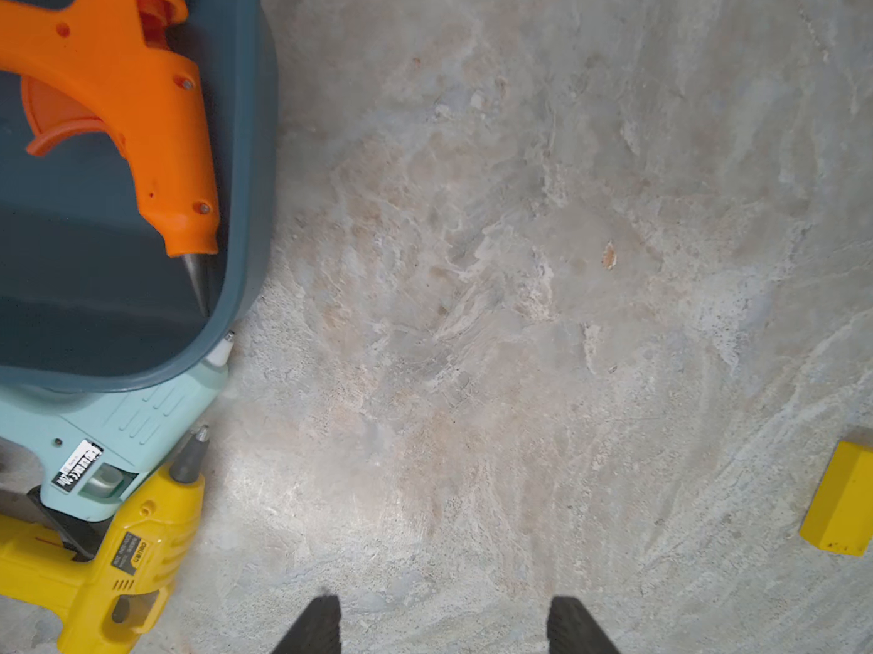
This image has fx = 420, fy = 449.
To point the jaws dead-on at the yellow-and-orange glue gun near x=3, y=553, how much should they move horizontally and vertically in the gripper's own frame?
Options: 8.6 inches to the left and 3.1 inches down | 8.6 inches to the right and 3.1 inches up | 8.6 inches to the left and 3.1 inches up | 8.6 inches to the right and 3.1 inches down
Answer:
8.6 inches to the left and 3.1 inches down
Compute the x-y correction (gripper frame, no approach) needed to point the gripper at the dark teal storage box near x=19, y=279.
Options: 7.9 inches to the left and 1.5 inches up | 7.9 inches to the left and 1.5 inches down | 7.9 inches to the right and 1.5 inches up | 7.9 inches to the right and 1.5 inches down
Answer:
7.9 inches to the left and 1.5 inches up
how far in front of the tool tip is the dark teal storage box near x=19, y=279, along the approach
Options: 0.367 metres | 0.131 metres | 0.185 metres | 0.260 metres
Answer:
0.131 metres
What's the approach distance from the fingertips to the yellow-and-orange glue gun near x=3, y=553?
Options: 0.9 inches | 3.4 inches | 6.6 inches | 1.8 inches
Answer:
3.4 inches
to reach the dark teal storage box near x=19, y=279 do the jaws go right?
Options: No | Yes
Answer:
No
